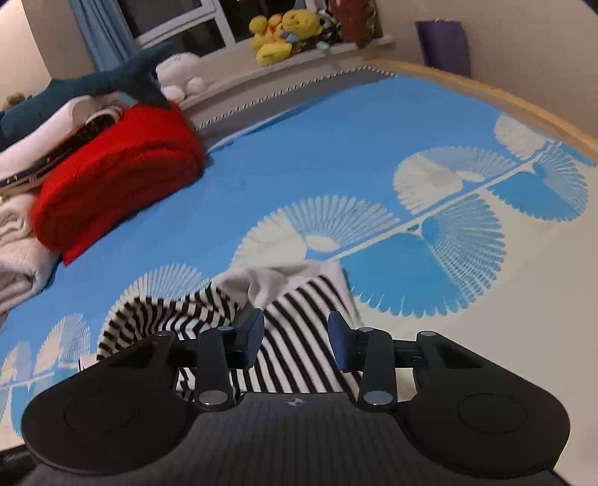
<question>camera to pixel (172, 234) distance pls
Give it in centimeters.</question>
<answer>57.3</answer>
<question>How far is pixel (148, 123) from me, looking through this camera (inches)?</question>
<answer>25.0</answer>
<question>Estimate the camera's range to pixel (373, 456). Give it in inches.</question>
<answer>1.6</answer>
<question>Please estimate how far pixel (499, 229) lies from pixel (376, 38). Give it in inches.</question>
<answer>46.3</answer>
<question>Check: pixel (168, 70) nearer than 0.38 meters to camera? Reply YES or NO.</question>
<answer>NO.</answer>
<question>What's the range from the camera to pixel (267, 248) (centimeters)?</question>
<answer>45.1</answer>
